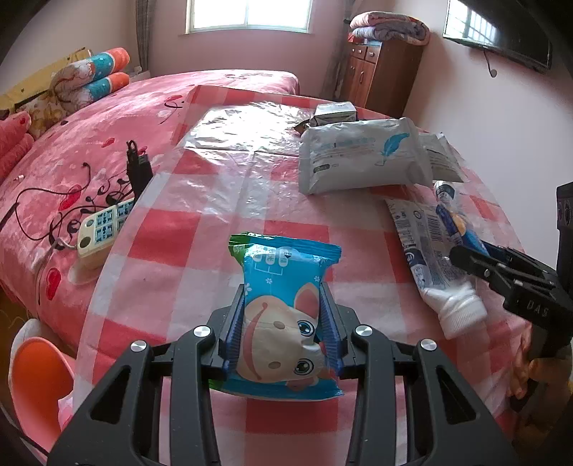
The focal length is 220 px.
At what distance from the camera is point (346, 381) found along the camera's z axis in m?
0.114

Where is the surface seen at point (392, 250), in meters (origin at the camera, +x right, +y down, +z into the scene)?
(0.101, 0.015, 0.186)

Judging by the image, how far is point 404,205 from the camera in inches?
8.19

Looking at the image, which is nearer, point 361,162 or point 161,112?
point 361,162

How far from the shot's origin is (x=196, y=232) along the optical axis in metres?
0.174

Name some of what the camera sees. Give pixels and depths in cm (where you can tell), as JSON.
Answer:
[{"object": "small grey box", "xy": [335, 113], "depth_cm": 23.5}, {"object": "checked table", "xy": [201, 229], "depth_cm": 17.6}, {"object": "wipes pack", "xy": [283, 312], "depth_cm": 10.4}, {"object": "pink bed", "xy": [107, 118]}, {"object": "brown cupboard", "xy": [380, 75], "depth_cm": 108.6}, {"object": "remote", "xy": [104, 226], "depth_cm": 25.0}]

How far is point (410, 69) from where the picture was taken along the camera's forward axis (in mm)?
991

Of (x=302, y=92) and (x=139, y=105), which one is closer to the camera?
(x=139, y=105)

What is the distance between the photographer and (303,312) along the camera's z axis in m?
0.107

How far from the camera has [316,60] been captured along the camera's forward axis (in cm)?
184.5

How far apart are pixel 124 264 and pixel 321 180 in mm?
195

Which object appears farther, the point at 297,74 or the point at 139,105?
the point at 297,74

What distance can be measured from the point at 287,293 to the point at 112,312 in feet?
0.435

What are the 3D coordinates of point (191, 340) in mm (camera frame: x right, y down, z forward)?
(-35, 40, 71)

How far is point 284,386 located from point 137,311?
4.45 inches

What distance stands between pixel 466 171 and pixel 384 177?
1.149 ft

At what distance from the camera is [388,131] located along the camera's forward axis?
0.190m

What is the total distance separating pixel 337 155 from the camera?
0.678 ft
